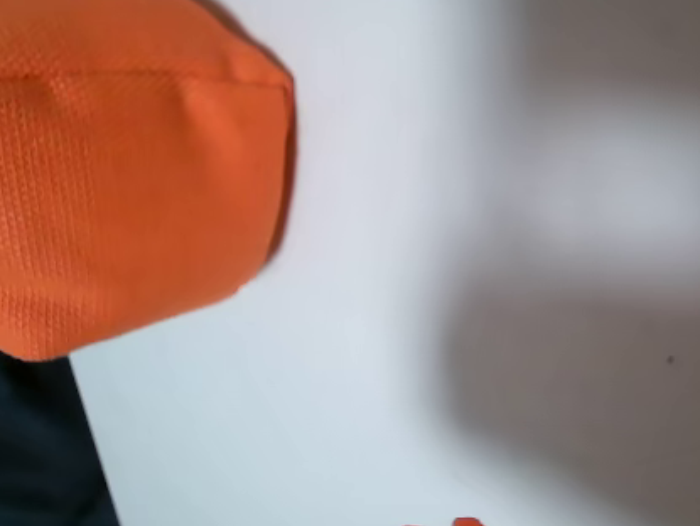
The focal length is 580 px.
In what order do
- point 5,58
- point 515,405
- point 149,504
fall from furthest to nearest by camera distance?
1. point 149,504
2. point 515,405
3. point 5,58

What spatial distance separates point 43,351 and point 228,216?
1.46 inches

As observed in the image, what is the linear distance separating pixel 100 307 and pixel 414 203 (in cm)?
5.6

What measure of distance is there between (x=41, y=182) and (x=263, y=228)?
4.0 cm

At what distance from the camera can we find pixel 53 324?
10.0cm

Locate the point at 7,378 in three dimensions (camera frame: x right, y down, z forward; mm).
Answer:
(-175, 59, 325)

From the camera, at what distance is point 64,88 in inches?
3.50

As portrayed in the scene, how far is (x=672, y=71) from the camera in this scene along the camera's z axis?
74 mm

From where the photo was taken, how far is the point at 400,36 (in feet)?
0.313

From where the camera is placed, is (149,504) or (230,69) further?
(149,504)

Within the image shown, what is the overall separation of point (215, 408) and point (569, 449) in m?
0.109

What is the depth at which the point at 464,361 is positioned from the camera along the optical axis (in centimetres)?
11.6

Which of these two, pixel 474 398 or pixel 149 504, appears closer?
pixel 474 398

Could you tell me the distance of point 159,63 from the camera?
0.318 feet

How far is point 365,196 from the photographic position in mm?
114

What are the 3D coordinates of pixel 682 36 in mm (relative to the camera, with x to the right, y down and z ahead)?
(43, -30, 72)

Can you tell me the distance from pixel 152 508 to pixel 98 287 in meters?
0.174

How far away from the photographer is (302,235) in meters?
0.129

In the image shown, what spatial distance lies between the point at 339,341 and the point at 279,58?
0.063m

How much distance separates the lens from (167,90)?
97 mm

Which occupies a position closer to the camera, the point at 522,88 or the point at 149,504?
the point at 522,88

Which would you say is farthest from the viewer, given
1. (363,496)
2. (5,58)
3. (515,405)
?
(363,496)

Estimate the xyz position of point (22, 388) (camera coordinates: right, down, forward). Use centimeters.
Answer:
(-16.9, 6.5, 33.0)
